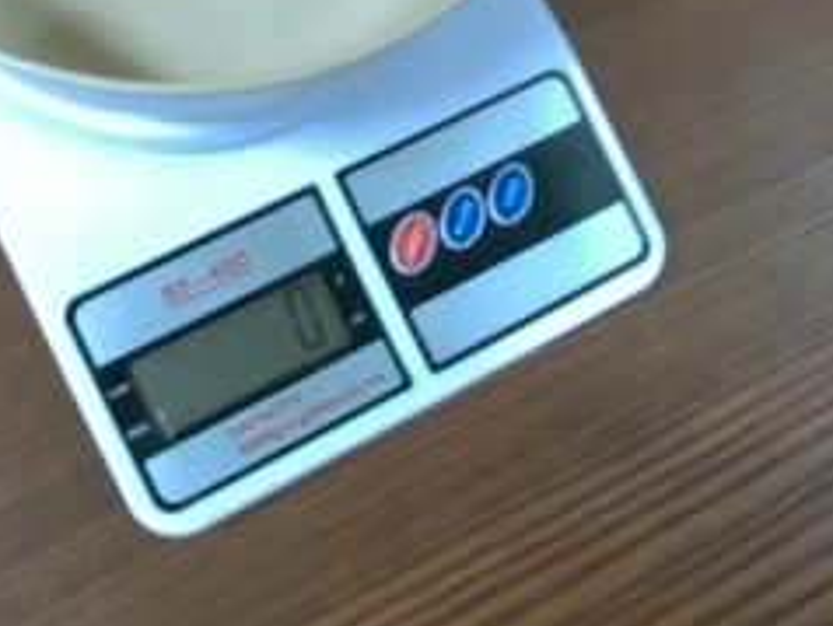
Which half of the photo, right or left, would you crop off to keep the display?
Right

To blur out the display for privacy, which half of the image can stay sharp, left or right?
Right

